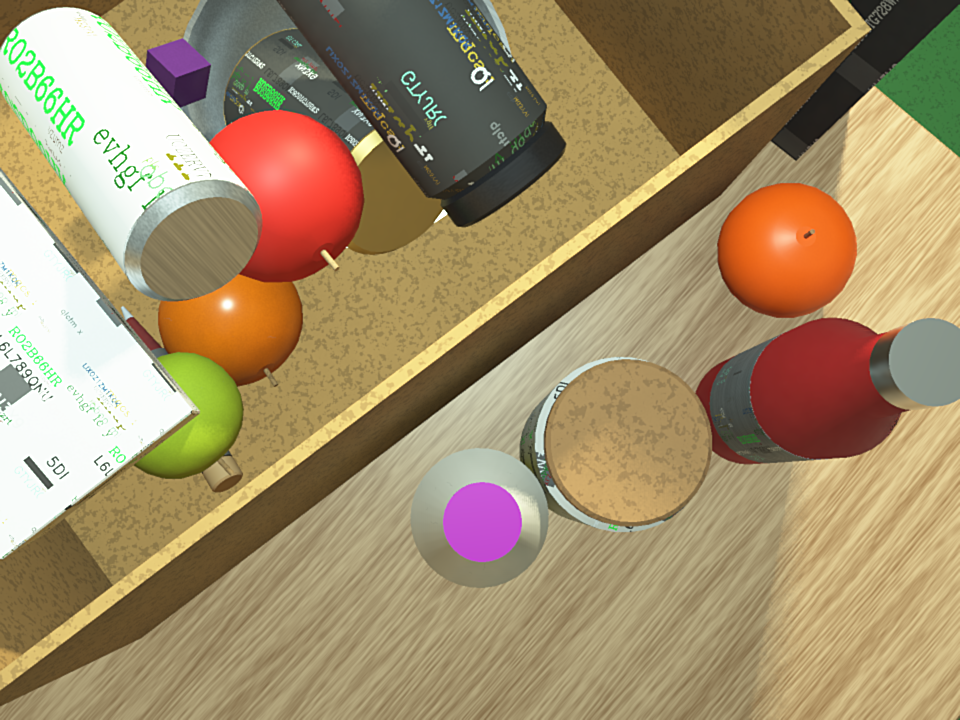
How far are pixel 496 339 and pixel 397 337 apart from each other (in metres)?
0.146

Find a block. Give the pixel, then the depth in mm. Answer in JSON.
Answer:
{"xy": [179, 71], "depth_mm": 513}

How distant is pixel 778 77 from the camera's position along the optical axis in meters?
0.447

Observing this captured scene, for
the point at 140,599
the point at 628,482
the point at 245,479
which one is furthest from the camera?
the point at 245,479

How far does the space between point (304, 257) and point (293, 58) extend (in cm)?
13.5

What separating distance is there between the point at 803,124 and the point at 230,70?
1.018ft

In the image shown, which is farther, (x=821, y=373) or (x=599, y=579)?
(x=599, y=579)

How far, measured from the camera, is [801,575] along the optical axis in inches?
22.61

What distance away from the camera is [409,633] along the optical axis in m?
0.566

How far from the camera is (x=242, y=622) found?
56.5 cm

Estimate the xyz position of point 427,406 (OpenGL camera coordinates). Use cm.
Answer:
(-2.5, -2.2, -50.6)

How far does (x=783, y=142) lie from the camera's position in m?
0.593

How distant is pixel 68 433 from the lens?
382 millimetres

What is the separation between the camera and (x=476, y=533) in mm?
400

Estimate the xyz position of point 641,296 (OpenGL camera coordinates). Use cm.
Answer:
(9.0, 3.6, -59.1)

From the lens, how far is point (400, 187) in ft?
1.635

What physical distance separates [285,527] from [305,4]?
0.910 ft

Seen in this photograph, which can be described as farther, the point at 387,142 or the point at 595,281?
the point at 595,281
